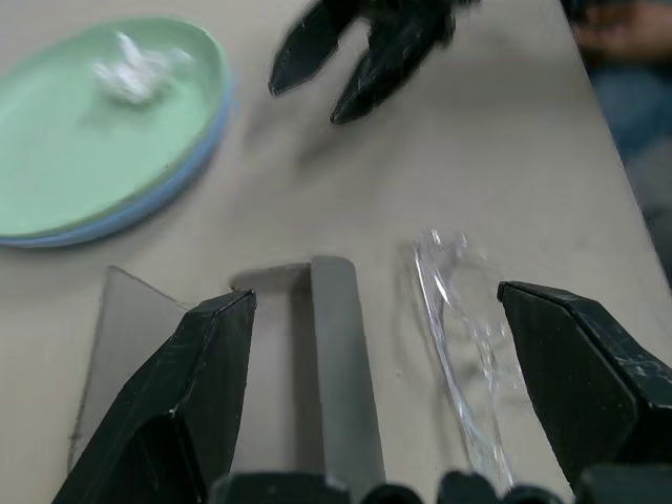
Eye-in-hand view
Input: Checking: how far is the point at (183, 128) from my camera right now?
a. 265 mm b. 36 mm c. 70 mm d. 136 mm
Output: a. 265 mm
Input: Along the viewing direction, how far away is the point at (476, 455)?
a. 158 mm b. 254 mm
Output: a. 158 mm
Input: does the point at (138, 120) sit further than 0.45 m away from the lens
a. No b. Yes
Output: a. No
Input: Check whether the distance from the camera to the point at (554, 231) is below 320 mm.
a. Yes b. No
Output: a. Yes
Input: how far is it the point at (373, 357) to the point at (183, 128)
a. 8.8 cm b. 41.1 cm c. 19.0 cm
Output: c. 19.0 cm
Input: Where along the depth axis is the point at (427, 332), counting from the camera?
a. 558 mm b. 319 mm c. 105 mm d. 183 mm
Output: d. 183 mm
